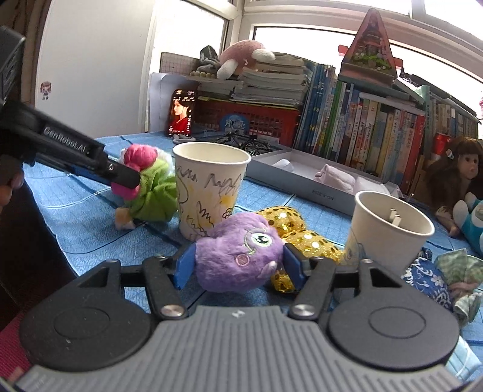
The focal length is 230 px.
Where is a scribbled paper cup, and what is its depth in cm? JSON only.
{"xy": [208, 187], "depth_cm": 19.6}
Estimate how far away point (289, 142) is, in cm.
61.8
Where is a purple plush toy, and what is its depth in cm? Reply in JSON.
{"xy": [238, 253], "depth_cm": 12.1}
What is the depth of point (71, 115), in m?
0.41
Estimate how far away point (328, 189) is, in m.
0.34
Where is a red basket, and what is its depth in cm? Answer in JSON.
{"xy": [247, 118], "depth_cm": 65.4}
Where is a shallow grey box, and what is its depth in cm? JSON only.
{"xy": [302, 178], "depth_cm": 36.1}
